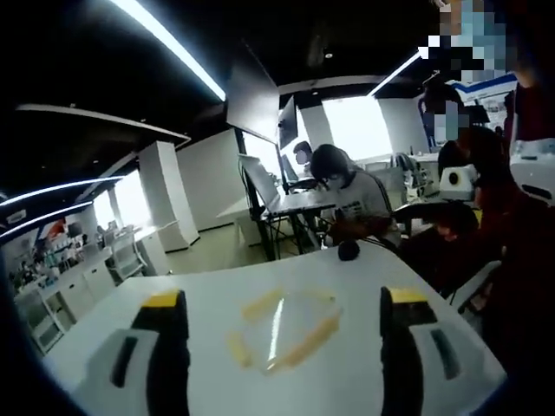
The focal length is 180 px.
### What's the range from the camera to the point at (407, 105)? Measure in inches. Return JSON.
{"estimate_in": 150.8}

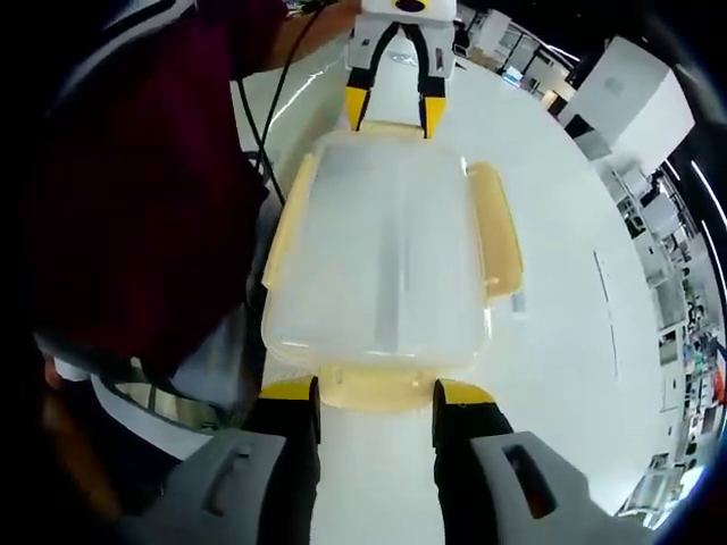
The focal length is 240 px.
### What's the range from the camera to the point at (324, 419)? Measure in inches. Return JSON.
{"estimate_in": 6.5}

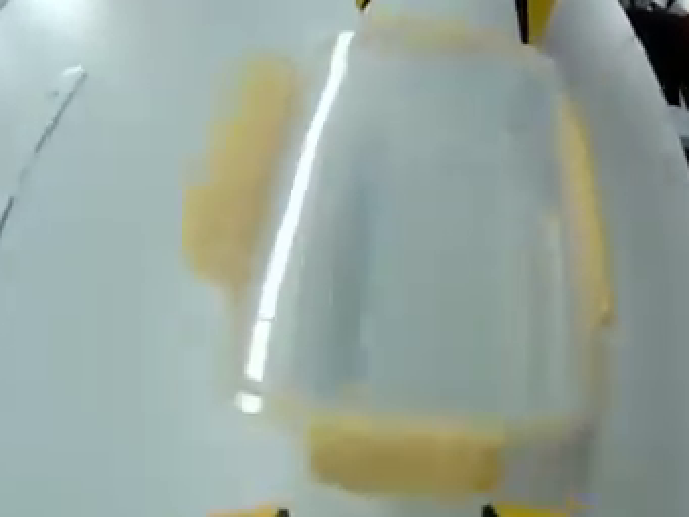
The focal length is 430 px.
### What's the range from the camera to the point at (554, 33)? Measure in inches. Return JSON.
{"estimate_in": 12.7}

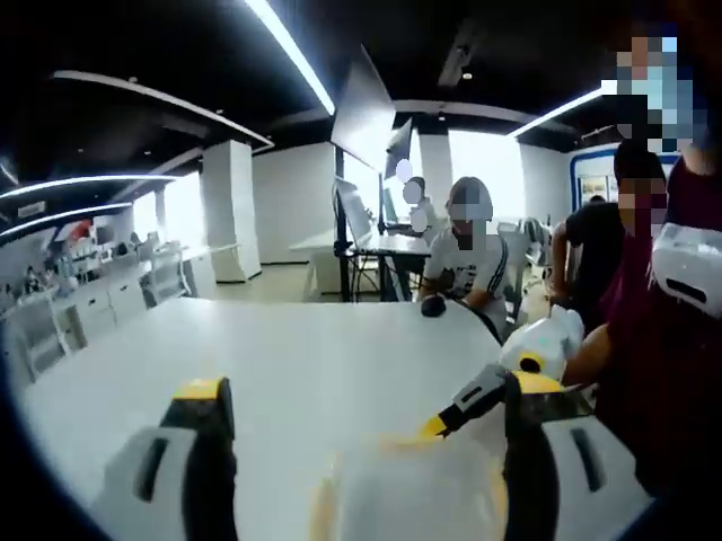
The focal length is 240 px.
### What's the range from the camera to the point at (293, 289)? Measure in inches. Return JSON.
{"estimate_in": 133.2}

